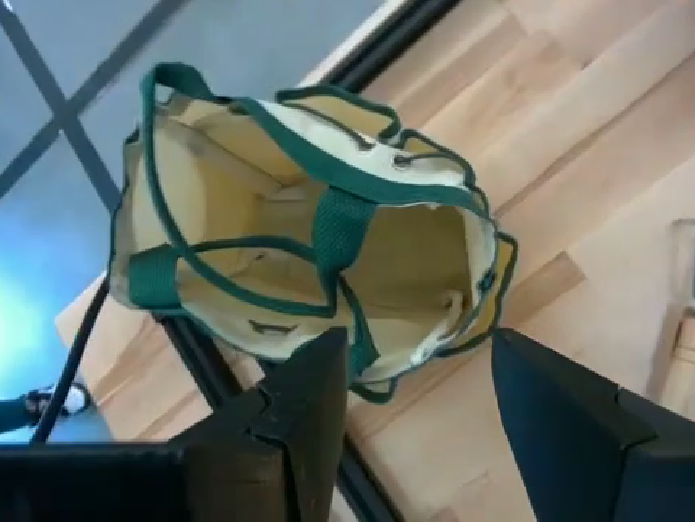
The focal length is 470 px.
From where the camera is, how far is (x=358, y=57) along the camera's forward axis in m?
0.347

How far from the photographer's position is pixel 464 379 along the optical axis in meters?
0.318

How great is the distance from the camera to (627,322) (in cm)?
28.4

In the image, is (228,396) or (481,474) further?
(228,396)

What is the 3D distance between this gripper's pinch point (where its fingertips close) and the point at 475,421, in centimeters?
23.4

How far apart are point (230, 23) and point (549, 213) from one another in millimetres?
1377

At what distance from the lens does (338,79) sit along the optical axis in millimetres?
352

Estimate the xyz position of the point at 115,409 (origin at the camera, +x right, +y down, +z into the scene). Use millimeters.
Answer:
(-194, 125, 404)

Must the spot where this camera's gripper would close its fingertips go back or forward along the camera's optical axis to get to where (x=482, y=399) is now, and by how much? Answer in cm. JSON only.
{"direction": "forward", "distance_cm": 20.4}

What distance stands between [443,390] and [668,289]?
158 millimetres

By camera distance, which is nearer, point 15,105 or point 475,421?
point 475,421

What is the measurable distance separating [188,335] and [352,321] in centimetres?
21.0

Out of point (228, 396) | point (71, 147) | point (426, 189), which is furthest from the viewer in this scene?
point (71, 147)

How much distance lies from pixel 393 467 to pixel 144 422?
8.19 inches

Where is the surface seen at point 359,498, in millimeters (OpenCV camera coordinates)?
(9, 164, 323)

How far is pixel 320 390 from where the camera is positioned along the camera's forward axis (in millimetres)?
76

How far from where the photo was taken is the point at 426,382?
32.6 cm

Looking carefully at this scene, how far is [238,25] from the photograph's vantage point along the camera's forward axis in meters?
1.401

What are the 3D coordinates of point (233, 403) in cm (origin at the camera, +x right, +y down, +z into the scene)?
(-1.7, 2.1, 7.0)

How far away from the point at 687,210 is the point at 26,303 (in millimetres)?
1868

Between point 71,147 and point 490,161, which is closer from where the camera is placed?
point 490,161

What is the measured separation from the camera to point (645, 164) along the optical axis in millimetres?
286

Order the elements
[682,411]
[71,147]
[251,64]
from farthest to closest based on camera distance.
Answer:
[71,147], [251,64], [682,411]

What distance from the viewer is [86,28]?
5.295 feet

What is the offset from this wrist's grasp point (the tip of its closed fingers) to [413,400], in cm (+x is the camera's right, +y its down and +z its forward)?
(2.9, 7.9, 22.0)

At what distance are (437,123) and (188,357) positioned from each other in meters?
0.258

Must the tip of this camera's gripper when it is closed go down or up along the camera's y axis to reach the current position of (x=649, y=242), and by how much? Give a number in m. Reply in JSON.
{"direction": "up", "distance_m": 0.032}
